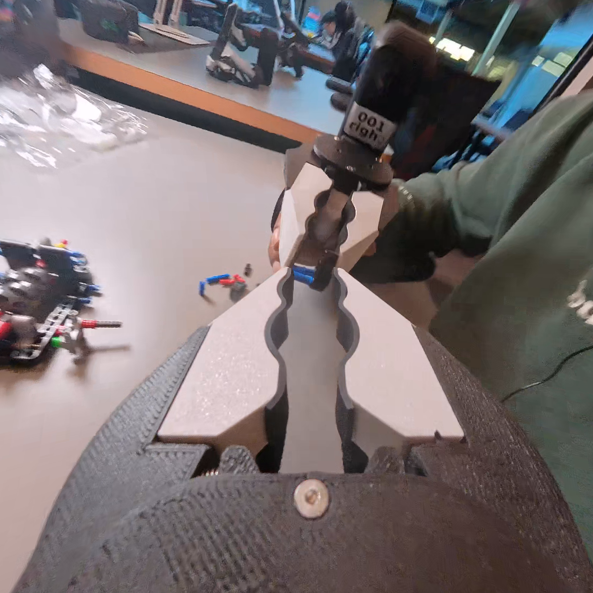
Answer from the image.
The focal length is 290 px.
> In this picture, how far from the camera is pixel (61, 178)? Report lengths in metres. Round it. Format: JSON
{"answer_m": 0.36}
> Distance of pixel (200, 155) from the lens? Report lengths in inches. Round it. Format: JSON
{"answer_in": 20}
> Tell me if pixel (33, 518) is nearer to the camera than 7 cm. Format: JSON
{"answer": false}
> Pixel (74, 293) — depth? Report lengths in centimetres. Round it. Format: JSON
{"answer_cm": 25}
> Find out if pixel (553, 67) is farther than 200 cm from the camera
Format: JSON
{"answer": true}
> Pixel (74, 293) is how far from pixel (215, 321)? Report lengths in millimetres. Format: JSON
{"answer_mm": 212}
